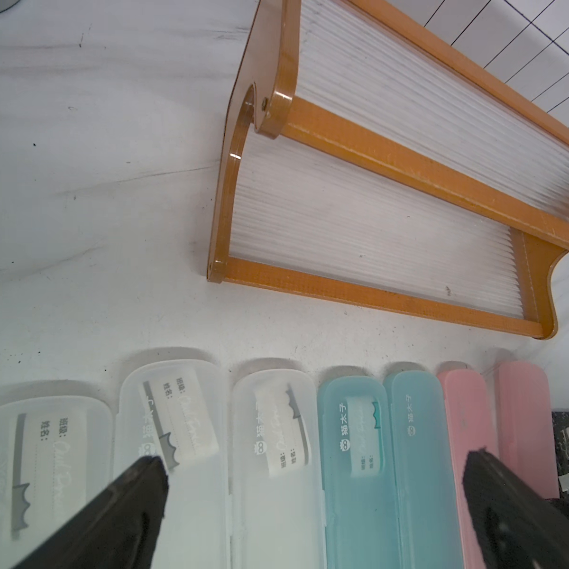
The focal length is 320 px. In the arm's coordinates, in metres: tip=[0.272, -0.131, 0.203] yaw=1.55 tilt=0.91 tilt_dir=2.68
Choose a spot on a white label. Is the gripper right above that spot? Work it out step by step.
White label: pixel (282, 441)
Spot straight below the gripper: (188, 424)
Offset right in the image ~ 0.080 m
Offset up in the image ~ -0.015 m
Image right, in the arm's axes = (cos(yaw), sin(yaw)) = (cos(1.55), sin(1.55)) = (0.021, 1.000)
Image up, in the arm's axes = (-sin(yaw), cos(yaw)) = (-1.000, 0.021)
Move = offset right * image right + offset up * image up = 0.080 * (0.021, 1.000) + (-0.015) * (-1.000, 0.021) = (0.017, 0.080) m
Target = tip + move = (0.272, -0.131) + (0.017, 0.080) = (0.289, -0.051) m
Length of the move = sqrt(0.017**2 + 0.080**2) = 0.082 m
Lined up (within 0.02 m)? 0.082 >= 0.02, so no
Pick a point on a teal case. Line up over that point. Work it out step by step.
Teal case: pixel (424, 475)
Spot straight below the gripper: (188, 424)
Offset right in the image ~ 0.236 m
Offset up in the image ~ -0.051 m
Image right, in the arm's axes = (cos(yaw), sin(yaw)) = (cos(1.55), sin(1.55)) = (0.021, 1.000)
Image up, in the arm's axes = (-sin(yaw), cos(yaw)) = (-1.000, 0.021)
Move = offset right * image right + offset up * image up = 0.236 * (0.021, 1.000) + (-0.051) * (-1.000, 0.021) = (0.056, 0.235) m
Target = tip + move = (0.272, -0.131) + (0.056, 0.235) = (0.328, 0.104) m
Length of the move = sqrt(0.056**2 + 0.235**2) = 0.242 m
Already lined up (within 0.02 m)? 0.242 >= 0.02, so no
